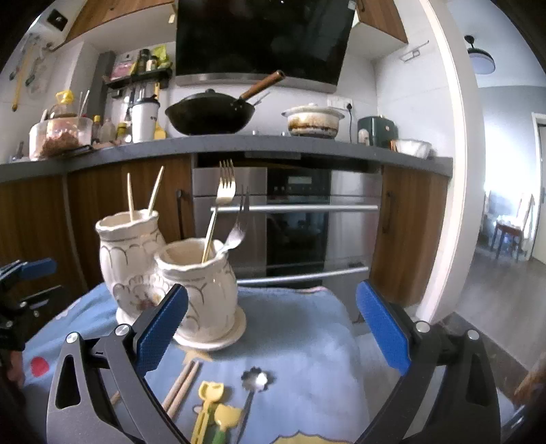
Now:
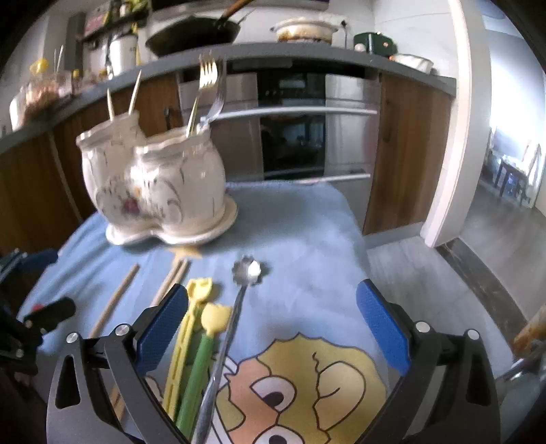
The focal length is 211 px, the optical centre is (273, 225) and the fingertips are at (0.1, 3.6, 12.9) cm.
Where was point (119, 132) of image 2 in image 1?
[141, 235]
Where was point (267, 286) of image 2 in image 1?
[272, 393]
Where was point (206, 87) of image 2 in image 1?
[223, 201]
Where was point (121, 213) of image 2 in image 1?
[137, 309]
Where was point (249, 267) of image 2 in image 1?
[257, 378]
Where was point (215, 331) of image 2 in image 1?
[227, 427]
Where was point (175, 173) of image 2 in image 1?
[196, 294]
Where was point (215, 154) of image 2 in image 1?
[231, 275]
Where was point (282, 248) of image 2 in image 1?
[286, 359]
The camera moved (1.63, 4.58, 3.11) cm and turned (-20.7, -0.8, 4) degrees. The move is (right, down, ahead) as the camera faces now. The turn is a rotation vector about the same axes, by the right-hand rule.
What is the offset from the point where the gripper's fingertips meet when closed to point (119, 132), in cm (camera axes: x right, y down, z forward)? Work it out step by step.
Match in image 1: (141, 235)
Lens distortion: too large to triangulate
Estimated depth: about 15.5 cm
Right of the camera: about -15.5 cm
Down from the camera: about -9.5 cm
From the fingertips = (right, down, depth) - fingertips = (-15.5, -9.5, 15.5) - (0.1, 3.6, 12.9) = (-15.6, -13.1, 2.6) cm
Between the fingers? no
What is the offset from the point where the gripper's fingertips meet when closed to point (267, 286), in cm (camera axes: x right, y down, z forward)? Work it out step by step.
Match in image 1: (272, 393)
Lens distortion: too large to triangulate
Estimated depth: about 17.4 cm
Right of the camera = (x - centre x) * depth / focal length = (267 - 273) * 17.4 / 211 = -0.5 cm
Down from the camera = (y - centre y) * depth / focal length = (286 - 225) * 17.4 / 211 = 5.0 cm
From the fingertips = (right, down, depth) - fingertips = (-0.5, 5.0, 17.4) - (0.1, 3.6, 12.9) = (-0.6, 1.4, 4.5) cm
Between the fingers? no
